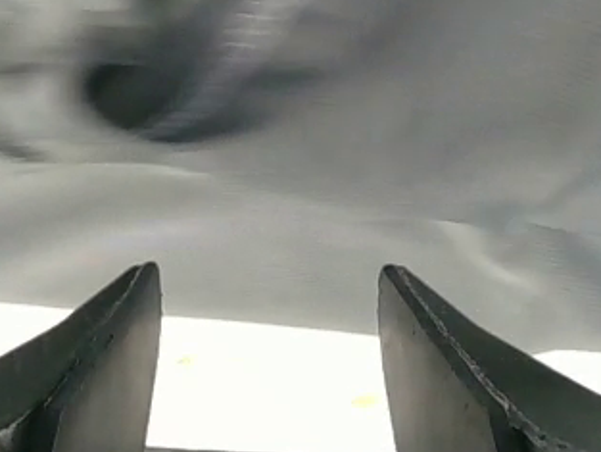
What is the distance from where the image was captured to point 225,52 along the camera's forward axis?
15.1cm

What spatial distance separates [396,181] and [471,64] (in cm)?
4.0

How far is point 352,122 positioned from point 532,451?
10.9 centimetres

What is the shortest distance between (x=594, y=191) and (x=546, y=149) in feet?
0.061

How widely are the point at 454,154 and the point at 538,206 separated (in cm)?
2.7

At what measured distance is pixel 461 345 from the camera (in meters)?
0.100

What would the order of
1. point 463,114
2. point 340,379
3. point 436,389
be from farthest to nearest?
point 340,379 → point 463,114 → point 436,389

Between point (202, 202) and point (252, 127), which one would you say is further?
point (202, 202)

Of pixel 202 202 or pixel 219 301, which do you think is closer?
pixel 202 202

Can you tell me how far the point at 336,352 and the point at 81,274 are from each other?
88 millimetres

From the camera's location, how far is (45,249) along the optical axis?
0.738ft

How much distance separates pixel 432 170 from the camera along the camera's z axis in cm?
17.3

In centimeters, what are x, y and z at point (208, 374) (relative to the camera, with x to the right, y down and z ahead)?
(-3.5, 5.5, 28.6)

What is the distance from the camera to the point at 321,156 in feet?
0.571

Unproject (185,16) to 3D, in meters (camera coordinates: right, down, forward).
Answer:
(-0.022, -0.041, 0.144)

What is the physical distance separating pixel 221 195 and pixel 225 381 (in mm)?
120

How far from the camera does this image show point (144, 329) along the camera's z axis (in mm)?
129

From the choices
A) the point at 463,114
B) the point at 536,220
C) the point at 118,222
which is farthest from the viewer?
the point at 118,222

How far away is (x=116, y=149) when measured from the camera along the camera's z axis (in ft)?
0.591

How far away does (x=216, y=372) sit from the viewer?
0.283 meters

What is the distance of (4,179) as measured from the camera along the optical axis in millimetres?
197

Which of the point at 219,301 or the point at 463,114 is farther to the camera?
the point at 219,301

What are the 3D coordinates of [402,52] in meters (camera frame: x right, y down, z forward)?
(0.020, -0.034, 0.146)
